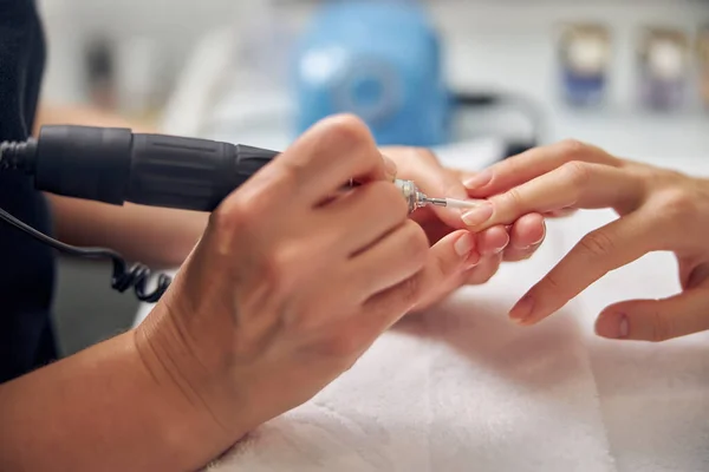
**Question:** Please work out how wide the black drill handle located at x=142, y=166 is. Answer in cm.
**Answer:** 2.6

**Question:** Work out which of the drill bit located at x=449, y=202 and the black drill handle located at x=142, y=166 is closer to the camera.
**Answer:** black drill handle

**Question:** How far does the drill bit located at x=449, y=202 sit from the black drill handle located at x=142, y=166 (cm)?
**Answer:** 14.8

